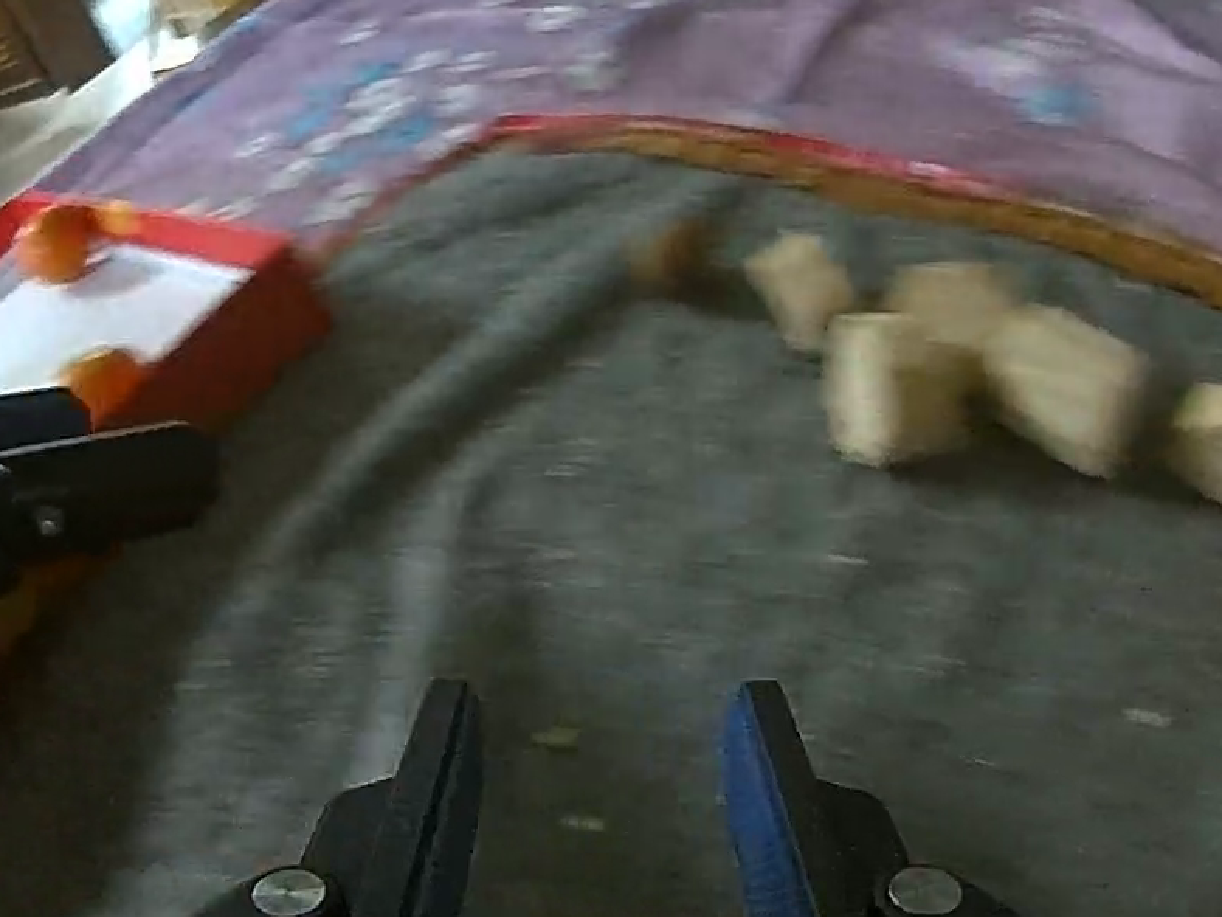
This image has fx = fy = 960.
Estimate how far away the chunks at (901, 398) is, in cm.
19.5
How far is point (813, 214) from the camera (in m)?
0.249
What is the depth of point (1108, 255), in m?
0.210
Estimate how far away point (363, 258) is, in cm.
29.9
